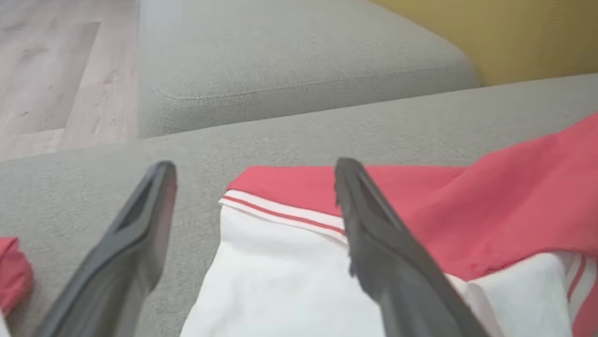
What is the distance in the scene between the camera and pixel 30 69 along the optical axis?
1519 millimetres

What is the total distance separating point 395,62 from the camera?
65.5 centimetres

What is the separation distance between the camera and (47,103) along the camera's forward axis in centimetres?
127.1

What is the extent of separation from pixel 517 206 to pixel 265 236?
17.0cm

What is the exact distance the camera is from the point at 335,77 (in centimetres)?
62.2

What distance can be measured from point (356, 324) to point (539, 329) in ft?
0.267

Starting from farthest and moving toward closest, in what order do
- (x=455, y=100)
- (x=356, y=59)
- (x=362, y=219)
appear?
(x=356, y=59)
(x=455, y=100)
(x=362, y=219)

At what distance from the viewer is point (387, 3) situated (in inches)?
38.87

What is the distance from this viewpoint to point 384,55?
66.5cm

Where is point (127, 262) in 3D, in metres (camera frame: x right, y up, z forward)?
(-0.032, -0.017, 0.073)

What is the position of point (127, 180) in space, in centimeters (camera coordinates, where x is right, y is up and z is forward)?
(-14.9, -1.1, 34.1)

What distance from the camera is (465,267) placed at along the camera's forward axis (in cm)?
23.5

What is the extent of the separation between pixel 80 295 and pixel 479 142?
378 mm

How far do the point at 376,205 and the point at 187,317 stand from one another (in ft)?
0.578

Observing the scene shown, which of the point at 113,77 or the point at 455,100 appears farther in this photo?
the point at 113,77

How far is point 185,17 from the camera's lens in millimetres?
813

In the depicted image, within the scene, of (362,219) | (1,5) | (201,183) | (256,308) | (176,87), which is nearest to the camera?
(362,219)

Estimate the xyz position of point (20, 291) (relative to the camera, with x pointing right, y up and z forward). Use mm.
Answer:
(-160, -71, 220)

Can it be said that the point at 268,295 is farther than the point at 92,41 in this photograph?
No

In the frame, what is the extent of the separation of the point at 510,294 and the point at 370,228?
13.3 centimetres

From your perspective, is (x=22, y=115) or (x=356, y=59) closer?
(x=356, y=59)

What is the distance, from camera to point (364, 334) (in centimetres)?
21.7

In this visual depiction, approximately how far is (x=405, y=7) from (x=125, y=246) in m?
0.970
